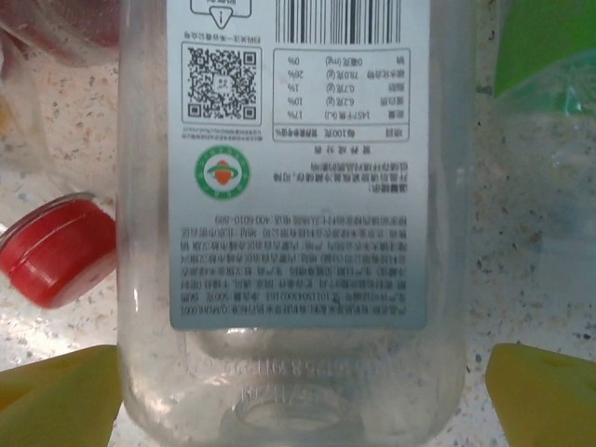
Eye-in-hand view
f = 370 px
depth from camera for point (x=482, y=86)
14 cm.

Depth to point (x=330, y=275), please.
The depth is 8 cm.

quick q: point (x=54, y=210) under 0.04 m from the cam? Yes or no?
no

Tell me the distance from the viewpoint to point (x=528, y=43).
10 cm or so.

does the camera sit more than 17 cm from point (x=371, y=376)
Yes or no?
no

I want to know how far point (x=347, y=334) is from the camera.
Maybe 9 cm.

